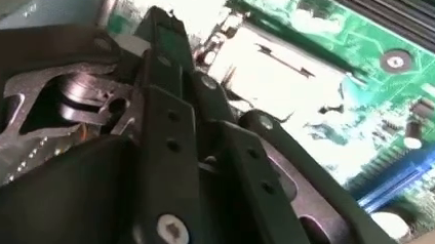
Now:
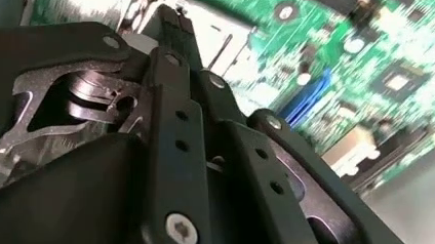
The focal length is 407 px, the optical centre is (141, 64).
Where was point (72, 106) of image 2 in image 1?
moved
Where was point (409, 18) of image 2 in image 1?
out of view
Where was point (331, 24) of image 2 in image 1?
out of view
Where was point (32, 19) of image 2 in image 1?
hidden
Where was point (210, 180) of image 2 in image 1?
on the gripper
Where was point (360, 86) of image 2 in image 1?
out of view
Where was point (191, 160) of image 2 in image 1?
on the gripper
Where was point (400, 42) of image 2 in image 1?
out of view
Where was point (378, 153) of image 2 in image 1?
out of view
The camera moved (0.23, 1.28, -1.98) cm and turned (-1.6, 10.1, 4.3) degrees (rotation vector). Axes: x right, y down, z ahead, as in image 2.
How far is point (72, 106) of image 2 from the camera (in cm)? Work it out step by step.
In image 1: it moved, so can't triangulate
Depth ≈ 11.2 cm
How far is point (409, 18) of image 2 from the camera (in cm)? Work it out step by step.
In image 1: out of view, so can't triangulate
Depth ≈ 19.1 cm
